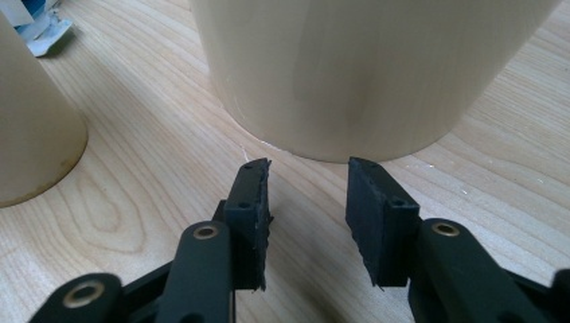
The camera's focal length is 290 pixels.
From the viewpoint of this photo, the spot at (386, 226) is 67 millimeters away.
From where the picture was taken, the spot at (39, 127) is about 104 millimeters away.
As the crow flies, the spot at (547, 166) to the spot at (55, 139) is 199 millimeters.
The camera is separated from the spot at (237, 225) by 67 millimeters.
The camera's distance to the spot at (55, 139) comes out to 112 millimeters.
